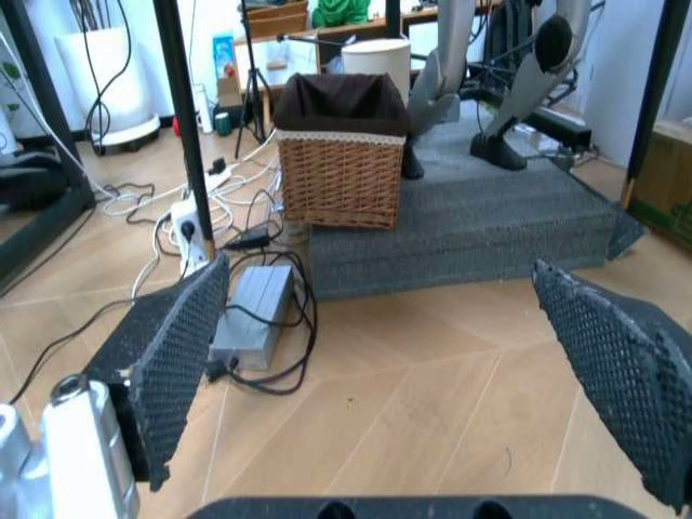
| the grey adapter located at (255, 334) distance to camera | 78.7 cm |
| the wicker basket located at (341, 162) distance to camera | 84.2 cm |
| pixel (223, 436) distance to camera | 66.7 cm |
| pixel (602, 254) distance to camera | 90.6 cm |
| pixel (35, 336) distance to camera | 93.2 cm |
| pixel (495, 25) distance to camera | 204.5 cm |
